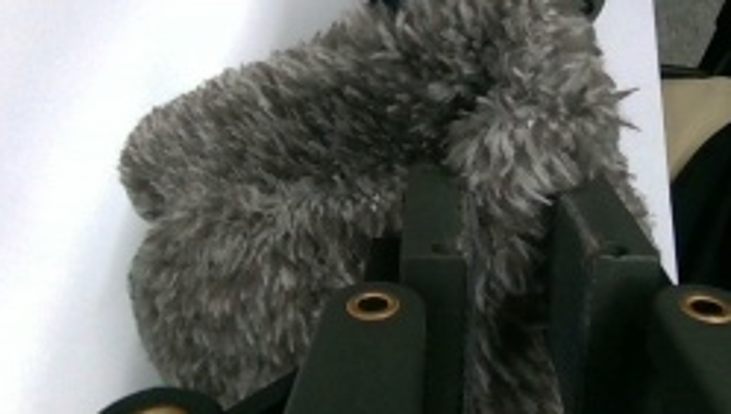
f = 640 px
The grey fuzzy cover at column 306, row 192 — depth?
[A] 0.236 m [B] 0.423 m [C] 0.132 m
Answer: C
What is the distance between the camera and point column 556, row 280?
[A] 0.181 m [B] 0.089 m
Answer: B
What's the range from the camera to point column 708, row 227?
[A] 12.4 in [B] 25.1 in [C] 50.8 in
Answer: A
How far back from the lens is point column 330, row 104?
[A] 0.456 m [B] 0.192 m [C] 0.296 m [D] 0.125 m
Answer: D
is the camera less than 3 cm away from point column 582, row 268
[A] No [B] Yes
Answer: A
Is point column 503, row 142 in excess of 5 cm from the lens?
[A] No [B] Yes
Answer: B
